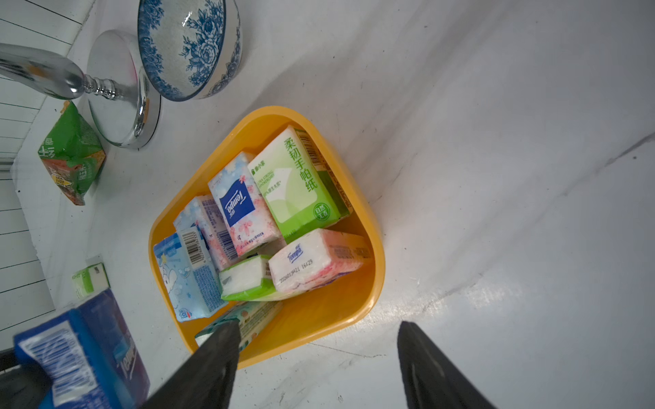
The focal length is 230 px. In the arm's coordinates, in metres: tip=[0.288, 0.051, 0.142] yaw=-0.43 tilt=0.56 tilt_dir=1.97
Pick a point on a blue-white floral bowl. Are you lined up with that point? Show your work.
Blue-white floral bowl: at (189, 31)
Going straight down, the gripper lands at: (379, 250)
Offset right in the picture ≈ -0.204 m
Offset up in the picture ≈ 0.210 m
Picture right, in the arm's axes = (cos(yaw), sin(yaw)) = (cos(-0.43), sin(-0.43)) = (0.909, -0.417)
Picture up, in the arm's axes = (-sin(yaw), cos(yaw)) = (0.417, 0.909)
Move = offset right * picture right + offset up * picture up = -0.204 * (0.909, -0.417) + 0.210 * (0.417, 0.909) = (-0.098, 0.276) m
New position = tip + move = (0.288, 0.051) + (-0.098, 0.276) = (0.190, 0.327) m
Length of the move = sqrt((-0.098)^2 + 0.276^2) = 0.293 m
Lined up (within 0.02 m)? 0.293 >= 0.02, so no
